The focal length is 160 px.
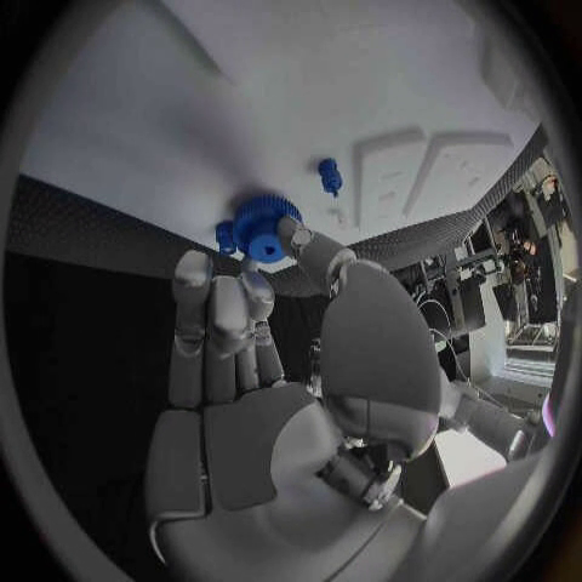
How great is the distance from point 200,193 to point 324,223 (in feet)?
0.418

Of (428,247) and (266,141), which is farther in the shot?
(428,247)

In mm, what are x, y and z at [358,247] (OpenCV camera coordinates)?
(129, -62, 273)

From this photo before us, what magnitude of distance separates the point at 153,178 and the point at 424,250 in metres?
0.554

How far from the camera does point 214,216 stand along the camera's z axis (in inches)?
4.97

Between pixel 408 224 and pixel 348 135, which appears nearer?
pixel 348 135

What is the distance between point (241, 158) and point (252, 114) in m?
0.025

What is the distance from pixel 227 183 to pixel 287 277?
27.1 cm

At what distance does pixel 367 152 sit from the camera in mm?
84

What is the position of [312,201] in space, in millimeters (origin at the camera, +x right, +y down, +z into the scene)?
(23, -63, 136)

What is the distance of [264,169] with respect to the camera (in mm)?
95

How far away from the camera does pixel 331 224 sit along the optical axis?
7.05 inches

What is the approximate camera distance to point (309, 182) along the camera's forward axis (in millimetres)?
114

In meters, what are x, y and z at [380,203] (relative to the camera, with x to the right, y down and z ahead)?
(0.095, -0.071, 0.141)

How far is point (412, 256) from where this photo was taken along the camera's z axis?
405 mm

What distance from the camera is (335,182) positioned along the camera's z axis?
0.094 meters

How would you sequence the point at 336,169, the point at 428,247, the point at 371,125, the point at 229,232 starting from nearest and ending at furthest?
the point at 371,125 → the point at 336,169 → the point at 229,232 → the point at 428,247

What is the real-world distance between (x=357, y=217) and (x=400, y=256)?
12.42 inches

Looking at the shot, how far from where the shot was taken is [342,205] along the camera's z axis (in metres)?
0.146

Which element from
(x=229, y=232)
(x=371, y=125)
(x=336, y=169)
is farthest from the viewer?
(x=229, y=232)

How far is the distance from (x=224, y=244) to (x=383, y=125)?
0.137 meters

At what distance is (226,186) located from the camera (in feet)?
0.329

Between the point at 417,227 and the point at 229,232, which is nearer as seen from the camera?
the point at 229,232
